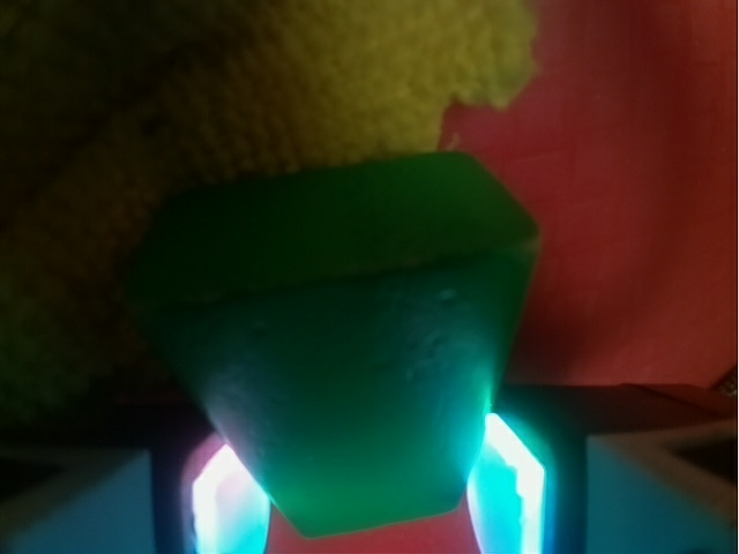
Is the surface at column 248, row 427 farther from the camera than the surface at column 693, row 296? No.
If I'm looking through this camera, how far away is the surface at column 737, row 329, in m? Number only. 0.075
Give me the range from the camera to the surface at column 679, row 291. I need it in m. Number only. 0.065
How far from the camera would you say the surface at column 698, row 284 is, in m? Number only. 0.064
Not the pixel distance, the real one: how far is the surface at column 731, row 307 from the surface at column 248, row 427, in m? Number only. 0.094
